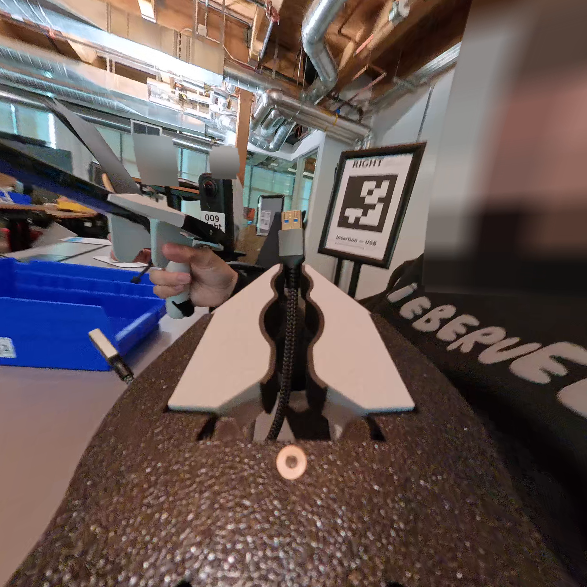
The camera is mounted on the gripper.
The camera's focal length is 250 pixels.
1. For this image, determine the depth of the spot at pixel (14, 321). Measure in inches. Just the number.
12.2
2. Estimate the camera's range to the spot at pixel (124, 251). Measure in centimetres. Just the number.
26.1
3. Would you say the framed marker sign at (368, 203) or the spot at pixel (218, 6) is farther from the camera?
spot at pixel (218, 6)
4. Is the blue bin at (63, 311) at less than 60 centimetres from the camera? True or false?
true
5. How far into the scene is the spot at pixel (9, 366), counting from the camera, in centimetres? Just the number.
33.4
